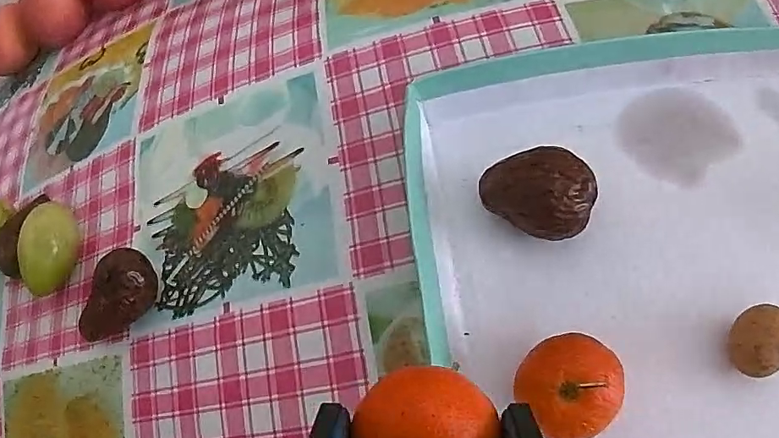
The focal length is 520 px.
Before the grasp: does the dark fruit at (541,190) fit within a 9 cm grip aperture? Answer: Yes.
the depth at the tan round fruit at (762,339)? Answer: In camera coordinates, the tan round fruit at (762,339) has a depth of 14.8 cm.
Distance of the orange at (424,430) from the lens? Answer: Relative to the camera, the orange at (424,430) sits at a depth of 10.8 cm.
